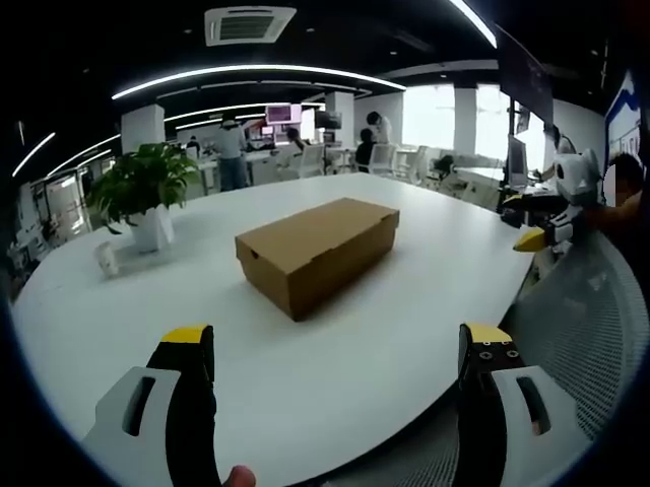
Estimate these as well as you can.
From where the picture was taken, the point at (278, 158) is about 3002 mm away.
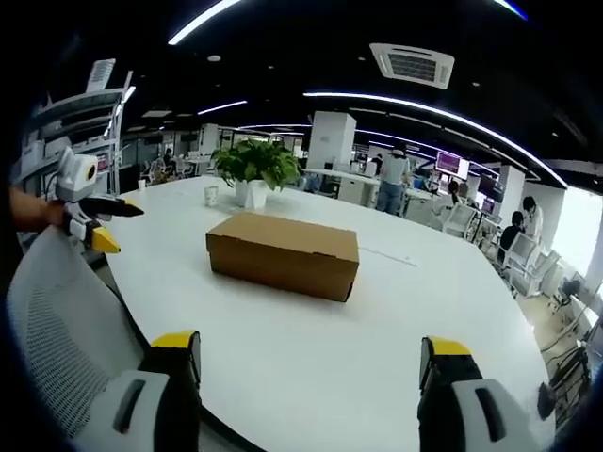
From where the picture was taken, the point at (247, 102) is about 4184 mm away.
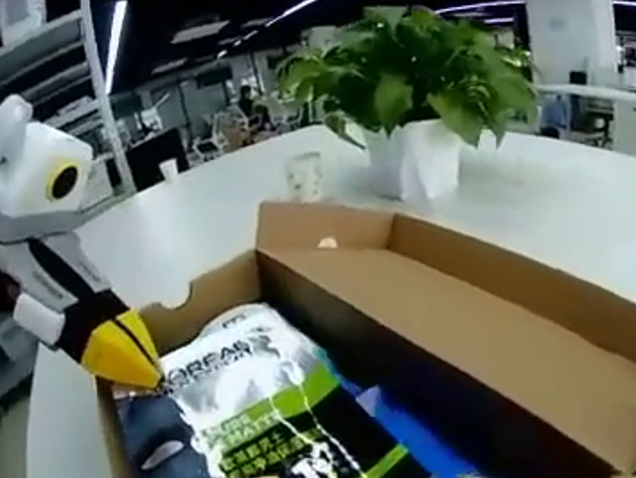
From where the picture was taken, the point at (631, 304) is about 191 mm away.
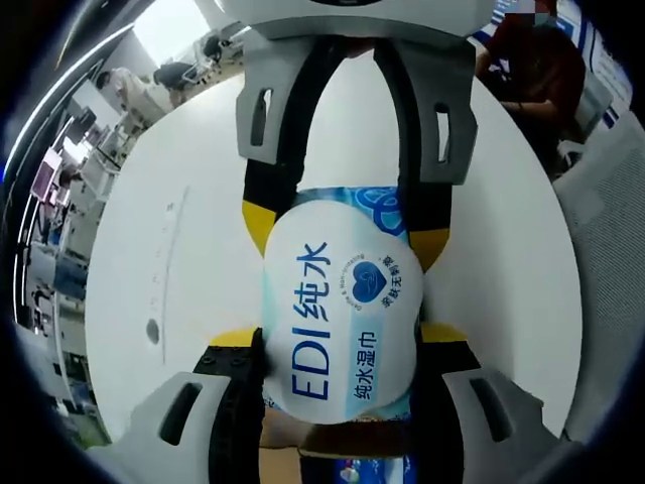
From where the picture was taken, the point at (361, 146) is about 246 mm away.
